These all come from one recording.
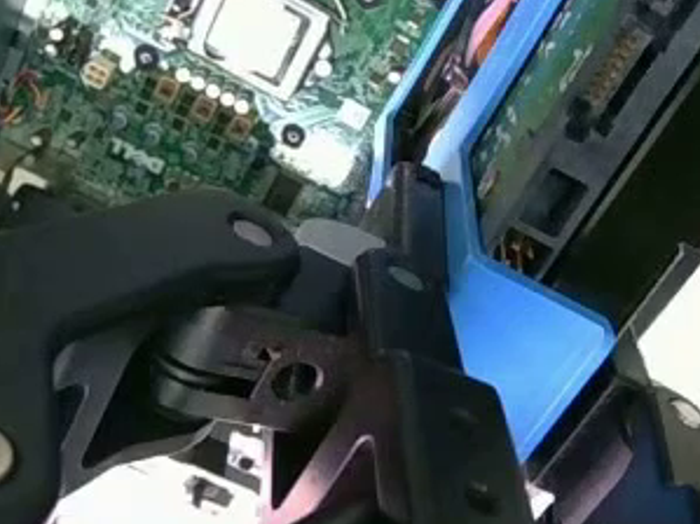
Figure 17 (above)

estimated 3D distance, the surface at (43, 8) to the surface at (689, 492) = 40 centimeters
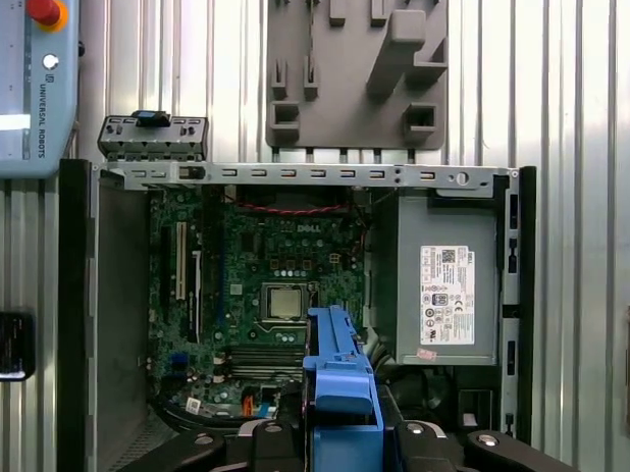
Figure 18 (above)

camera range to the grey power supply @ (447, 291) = 31 centimeters
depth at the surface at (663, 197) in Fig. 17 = 13 centimeters
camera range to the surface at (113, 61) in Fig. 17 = 44 centimeters
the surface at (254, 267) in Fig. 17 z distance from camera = 11 centimeters
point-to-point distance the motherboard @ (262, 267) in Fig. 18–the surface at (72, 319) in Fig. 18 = 20 centimeters
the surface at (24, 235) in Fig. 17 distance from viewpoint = 9 centimeters
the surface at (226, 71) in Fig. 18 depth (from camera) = 47 centimeters
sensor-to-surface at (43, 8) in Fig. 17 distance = 43 centimeters
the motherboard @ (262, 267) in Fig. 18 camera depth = 45 centimeters
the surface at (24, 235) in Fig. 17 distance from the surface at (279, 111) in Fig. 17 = 35 centimeters
